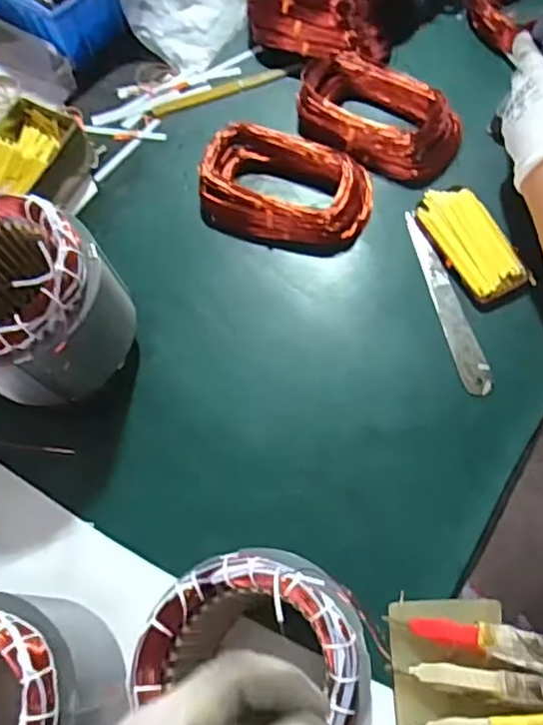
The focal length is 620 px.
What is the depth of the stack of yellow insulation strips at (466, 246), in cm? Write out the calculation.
Edges: (430, 189), (502, 297)
Physical size: about 14.4 cm
Apparent size = sqrt((502 - 430)^2 + (297 - 189)^2) = 130 px
Depth = focal length * physical size / apparent size = 620 * 14.4 / 130 = 68.7 cm
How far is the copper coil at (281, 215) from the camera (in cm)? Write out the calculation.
Edges: (199, 166), (370, 217)
Physical size: about 19.9 cm
Apparent size = sqrt((370 - 199)^2 + (217 - 166)^2) = 178 px
Depth = focal length * physical size / apparent size = 620 * 19.9 / 178 = 69.3 cm
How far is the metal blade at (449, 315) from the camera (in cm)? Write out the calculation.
Edges: (410, 212), (484, 396)
Physical size: about 21.6 cm
Apparent size = sqrt((484 - 410)^2 + (396 - 212)^2) = 198 px
Depth = focal length * physical size / apparent size = 620 * 21.6 / 198 = 67.6 cm
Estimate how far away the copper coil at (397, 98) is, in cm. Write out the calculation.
Edges: (300, 79), (457, 153)
Physical size: about 20.9 cm
Apparent size = sqrt((457 - 300)^2 + (153 - 79)^2) = 174 px
Depth = focal length * physical size / apparent size = 620 * 20.9 / 174 = 74.5 cm
